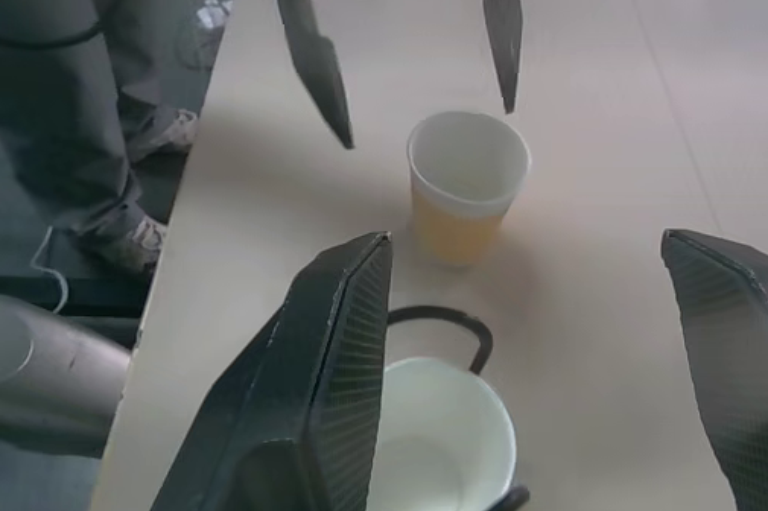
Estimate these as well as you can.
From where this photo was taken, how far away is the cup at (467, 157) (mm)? 386 millimeters
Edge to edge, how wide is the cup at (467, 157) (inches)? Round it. 3 inches
